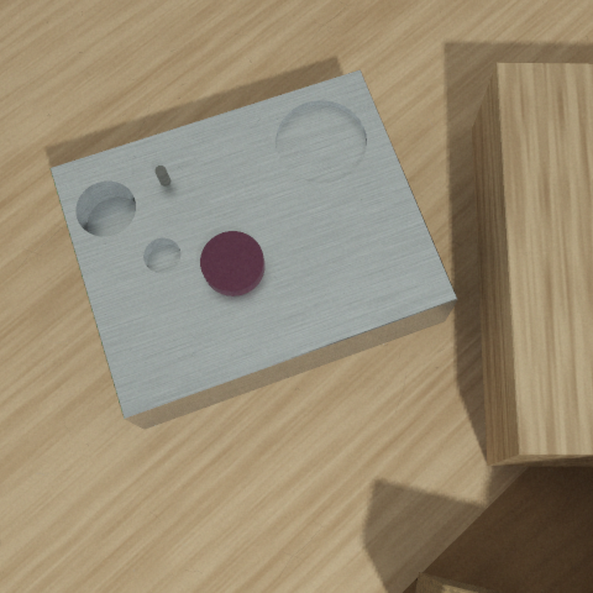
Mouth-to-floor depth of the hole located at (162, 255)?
~8 mm.
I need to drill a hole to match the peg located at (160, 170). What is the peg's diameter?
~5 mm.
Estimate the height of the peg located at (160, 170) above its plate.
~11 mm.
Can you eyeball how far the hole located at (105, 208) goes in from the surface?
~18 mm.
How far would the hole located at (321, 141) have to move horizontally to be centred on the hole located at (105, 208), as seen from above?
~100 mm.
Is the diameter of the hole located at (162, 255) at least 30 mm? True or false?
False.
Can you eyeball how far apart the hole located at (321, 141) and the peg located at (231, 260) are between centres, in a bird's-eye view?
~71 mm.
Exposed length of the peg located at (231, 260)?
~7 mm.
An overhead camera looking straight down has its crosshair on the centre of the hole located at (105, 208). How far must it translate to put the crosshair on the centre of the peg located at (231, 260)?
~63 mm.
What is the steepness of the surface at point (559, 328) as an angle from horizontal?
~0 degrees.
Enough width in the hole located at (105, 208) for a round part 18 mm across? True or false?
True.
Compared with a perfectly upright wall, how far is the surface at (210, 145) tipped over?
~90 degrees.
